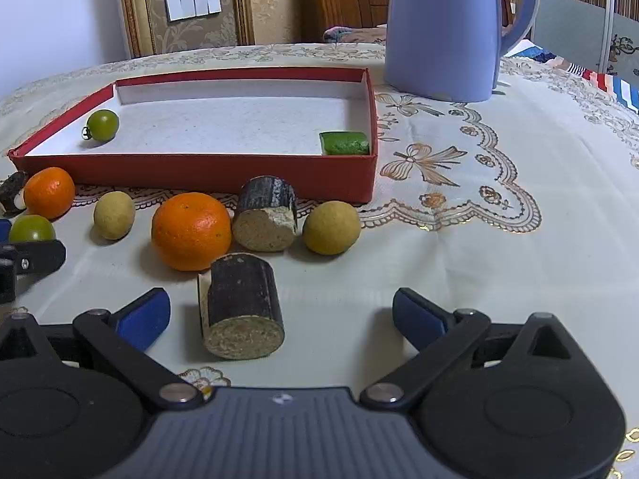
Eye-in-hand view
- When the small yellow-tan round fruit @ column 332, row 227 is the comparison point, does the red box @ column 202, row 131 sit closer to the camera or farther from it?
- Farther
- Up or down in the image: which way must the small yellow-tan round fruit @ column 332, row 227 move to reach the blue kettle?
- Up
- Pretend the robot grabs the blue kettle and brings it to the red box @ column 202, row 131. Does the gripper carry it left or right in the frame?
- Left
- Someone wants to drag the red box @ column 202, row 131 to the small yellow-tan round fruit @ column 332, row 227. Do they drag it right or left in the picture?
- Right
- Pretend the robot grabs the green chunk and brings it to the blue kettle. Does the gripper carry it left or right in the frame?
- Right
